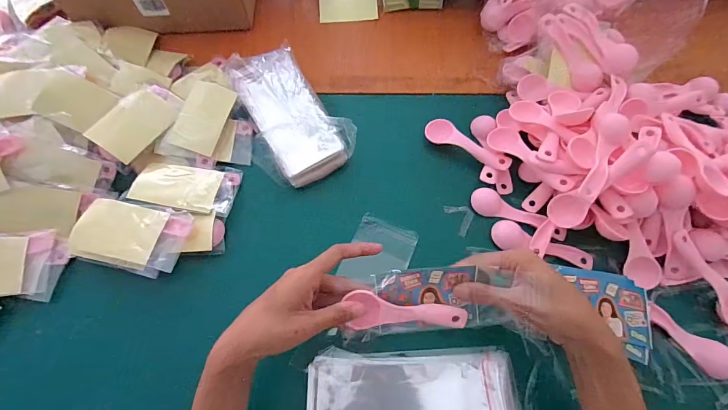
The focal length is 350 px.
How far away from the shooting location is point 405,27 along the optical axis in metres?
0.546

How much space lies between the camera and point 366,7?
21.96 inches

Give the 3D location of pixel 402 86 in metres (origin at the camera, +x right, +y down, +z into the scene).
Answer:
(0.056, -0.169, 0.505)

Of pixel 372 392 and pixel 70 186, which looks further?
pixel 70 186

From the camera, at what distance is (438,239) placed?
0.415 metres

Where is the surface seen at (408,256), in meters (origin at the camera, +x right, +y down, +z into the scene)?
(0.051, 0.059, 0.404)

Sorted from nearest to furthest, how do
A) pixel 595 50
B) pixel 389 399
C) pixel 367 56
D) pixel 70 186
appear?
pixel 389 399, pixel 70 186, pixel 595 50, pixel 367 56

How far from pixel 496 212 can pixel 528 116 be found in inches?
4.70

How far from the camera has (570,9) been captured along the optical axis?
1.487ft

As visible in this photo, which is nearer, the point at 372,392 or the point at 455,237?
the point at 372,392

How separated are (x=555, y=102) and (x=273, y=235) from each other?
379mm

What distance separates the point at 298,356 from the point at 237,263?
12.9 centimetres

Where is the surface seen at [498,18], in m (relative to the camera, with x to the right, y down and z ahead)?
(0.198, -0.274, 0.518)

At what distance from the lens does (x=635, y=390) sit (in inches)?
10.55

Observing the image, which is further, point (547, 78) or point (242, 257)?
point (547, 78)

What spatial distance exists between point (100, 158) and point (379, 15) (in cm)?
43.7

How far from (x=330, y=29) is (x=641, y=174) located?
455 mm

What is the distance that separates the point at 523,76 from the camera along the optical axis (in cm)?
46.5

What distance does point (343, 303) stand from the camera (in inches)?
11.64

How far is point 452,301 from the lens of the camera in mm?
324

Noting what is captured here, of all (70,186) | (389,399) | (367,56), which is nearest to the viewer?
(389,399)

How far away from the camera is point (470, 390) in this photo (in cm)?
34.2

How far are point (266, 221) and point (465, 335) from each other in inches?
10.16
